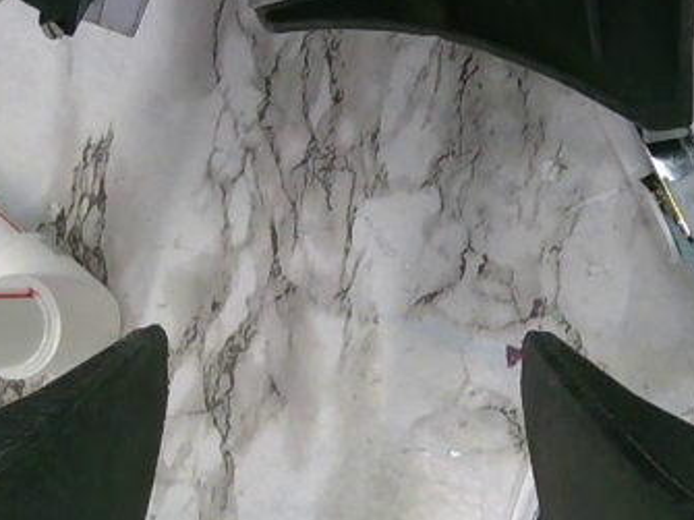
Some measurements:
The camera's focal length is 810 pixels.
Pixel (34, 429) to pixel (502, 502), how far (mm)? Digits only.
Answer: 200
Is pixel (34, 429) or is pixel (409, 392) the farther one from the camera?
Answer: pixel (409, 392)
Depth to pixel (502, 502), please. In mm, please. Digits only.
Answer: 267
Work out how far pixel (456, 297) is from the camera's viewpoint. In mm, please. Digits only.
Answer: 272
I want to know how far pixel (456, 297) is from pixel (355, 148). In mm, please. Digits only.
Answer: 62
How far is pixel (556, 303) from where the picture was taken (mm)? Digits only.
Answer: 264
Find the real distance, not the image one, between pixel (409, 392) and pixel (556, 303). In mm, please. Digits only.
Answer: 58
